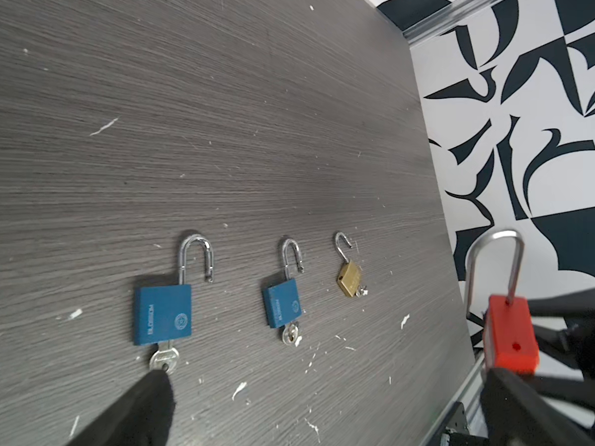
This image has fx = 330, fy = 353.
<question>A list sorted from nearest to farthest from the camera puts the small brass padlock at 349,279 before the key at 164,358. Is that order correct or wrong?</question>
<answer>Wrong</answer>
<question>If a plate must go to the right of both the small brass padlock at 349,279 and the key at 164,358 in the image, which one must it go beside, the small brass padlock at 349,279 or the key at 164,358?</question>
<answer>The small brass padlock</answer>
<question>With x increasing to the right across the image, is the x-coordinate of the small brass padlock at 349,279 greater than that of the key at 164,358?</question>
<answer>Yes</answer>
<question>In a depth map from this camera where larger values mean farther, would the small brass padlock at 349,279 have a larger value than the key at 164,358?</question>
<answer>Yes</answer>
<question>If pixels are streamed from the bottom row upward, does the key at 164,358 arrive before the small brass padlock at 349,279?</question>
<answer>Yes</answer>
